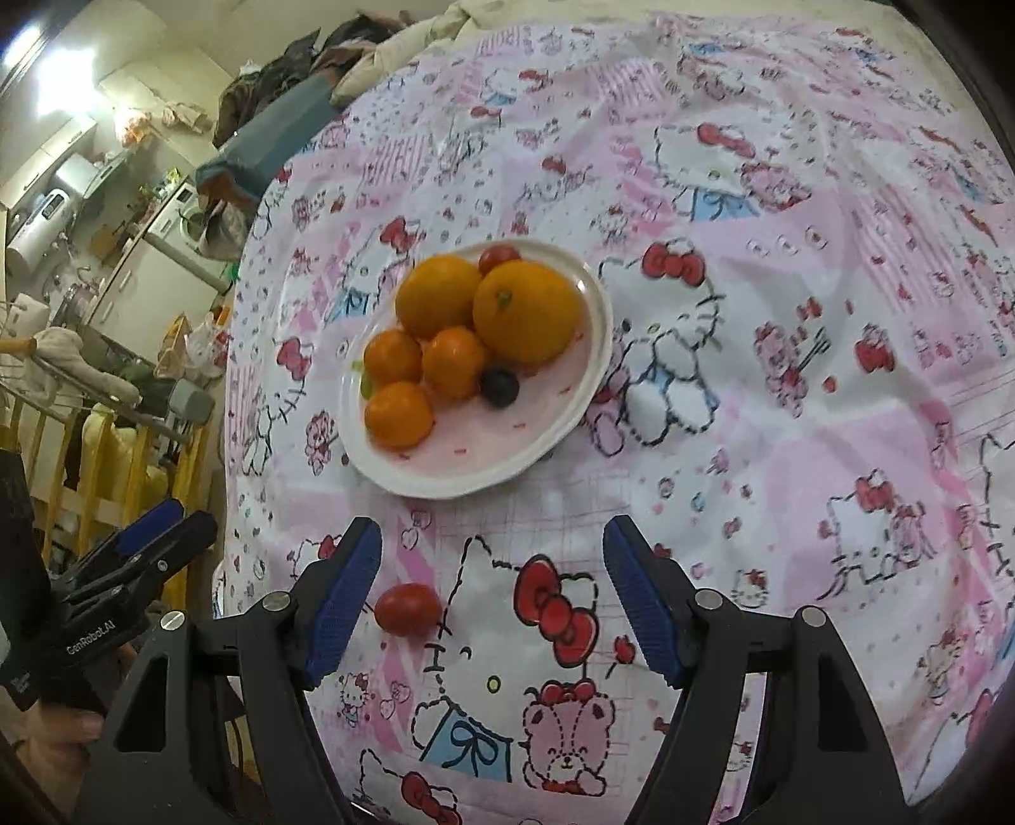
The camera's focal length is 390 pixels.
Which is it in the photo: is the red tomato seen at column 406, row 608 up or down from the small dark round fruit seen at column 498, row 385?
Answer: Down
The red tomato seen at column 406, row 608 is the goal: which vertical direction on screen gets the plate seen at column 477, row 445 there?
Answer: Down
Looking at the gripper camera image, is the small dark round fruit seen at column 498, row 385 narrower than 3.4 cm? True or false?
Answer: True
